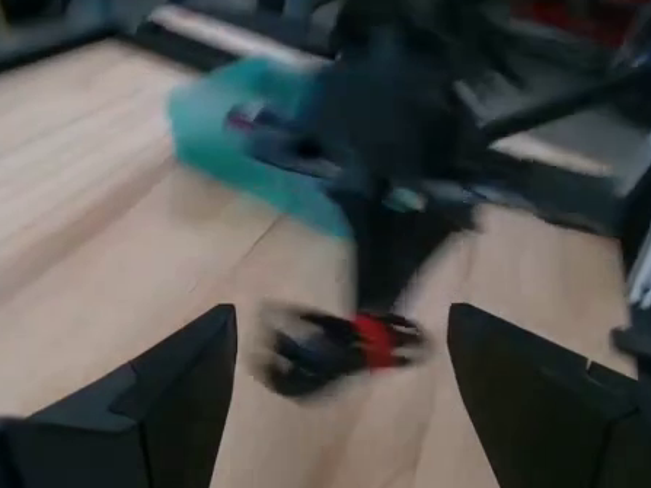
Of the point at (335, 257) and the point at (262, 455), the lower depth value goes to the point at (262, 455).
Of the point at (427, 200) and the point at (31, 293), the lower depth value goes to the point at (427, 200).
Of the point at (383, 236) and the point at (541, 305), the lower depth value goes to the point at (383, 236).
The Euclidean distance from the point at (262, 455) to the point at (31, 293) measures 201 mm.
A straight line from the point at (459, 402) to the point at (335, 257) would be 158 mm long.
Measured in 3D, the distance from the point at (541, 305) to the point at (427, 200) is 272 mm.
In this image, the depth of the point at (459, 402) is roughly 340 mm.
